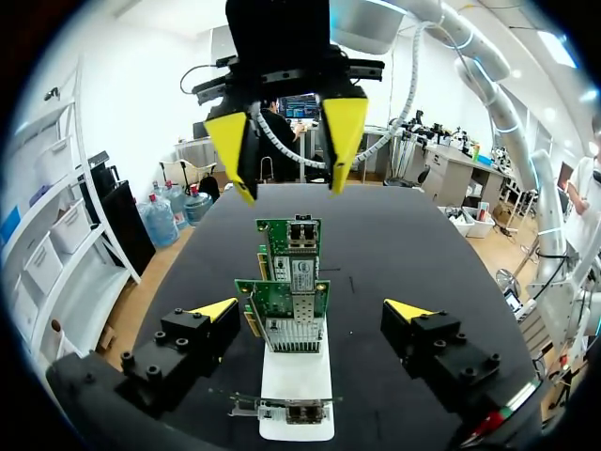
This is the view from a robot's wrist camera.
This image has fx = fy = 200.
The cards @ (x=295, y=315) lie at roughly 0.15 m from the camera.
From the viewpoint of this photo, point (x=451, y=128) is 2.19 m away.
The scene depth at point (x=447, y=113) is 2.09 m.
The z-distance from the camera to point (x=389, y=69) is 1.99 m.
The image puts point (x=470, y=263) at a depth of 0.33 m.
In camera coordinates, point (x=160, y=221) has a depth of 1.35 m.
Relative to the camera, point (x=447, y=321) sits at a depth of 0.06 m.
